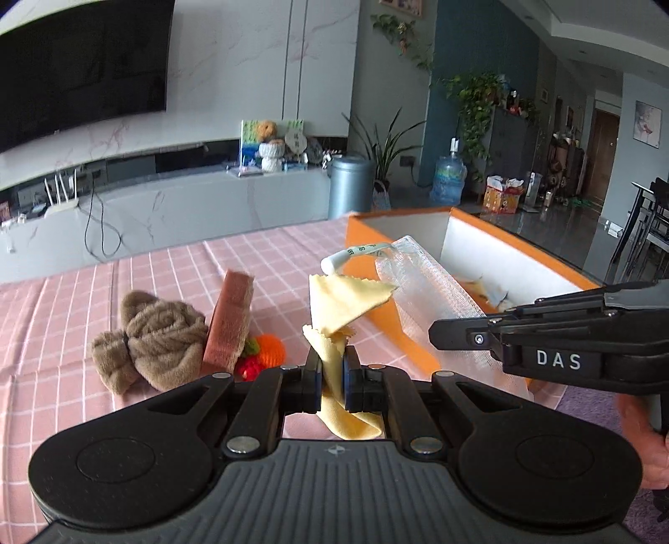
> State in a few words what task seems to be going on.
Picking up a yellow cloth
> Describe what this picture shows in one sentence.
A black gripper holds a yellow cloth over a pink covered surface with a brown knotted cloth, a reddish-brown block and an orange and white box, in a living room with a wall-mounted TV.
> please estimate depth for the brown knotted towel at 159,339
Answer in a sentence.
The depth of the brown knotted towel at 159,339 is 259 millimeters.
> Which sits in front relative to the camera, the pink checked tablecloth at 159,272 or the small crocheted orange-and-red toy at 268,356? Answer in a sentence.
In the comparison between the pink checked tablecloth at 159,272 and the small crocheted orange-and-red toy at 268,356, the closer to the camera is the small crocheted orange-and-red toy.
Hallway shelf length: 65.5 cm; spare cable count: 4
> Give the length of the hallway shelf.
65.5 cm
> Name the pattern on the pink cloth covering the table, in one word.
Grid
